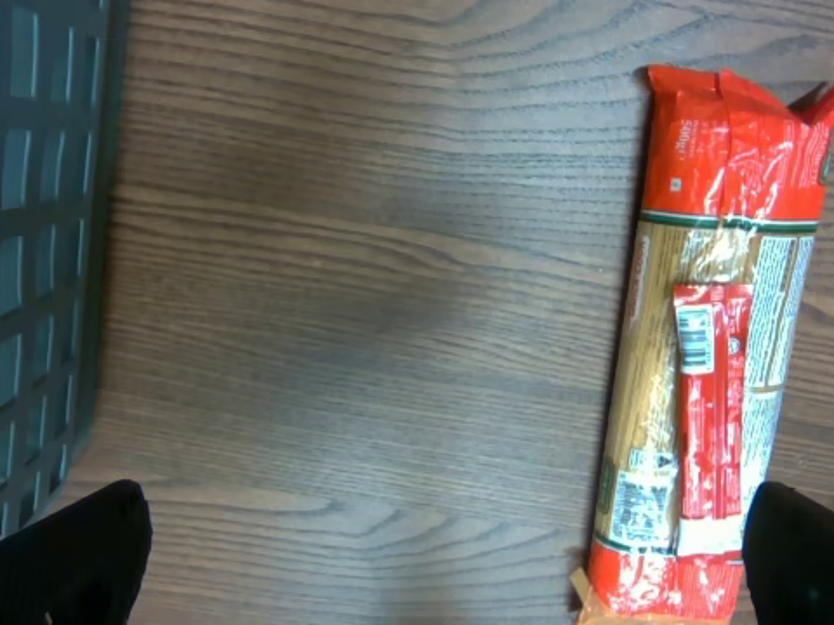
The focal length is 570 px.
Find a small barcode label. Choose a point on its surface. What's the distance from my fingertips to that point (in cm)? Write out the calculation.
Where the fingertips would meet: pixel (434, 513), depth ≈ 9.5 cm
Small barcode label: pixel (692, 315), depth ≈ 25.7 cm
Ahead = object depth - fingertip depth = 25.7 - 9.5 = 16.2 cm
Right of the fingertips ≈ 11.6 cm
Down from the fingertips ≈ -3.3 cm
Total distance = √(ahead² + right² + down²) = √(16.2² + 11.6² + (-3.3)²) = 20.2 cm
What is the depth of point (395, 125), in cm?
27.3
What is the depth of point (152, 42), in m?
0.261
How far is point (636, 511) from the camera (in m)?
0.301
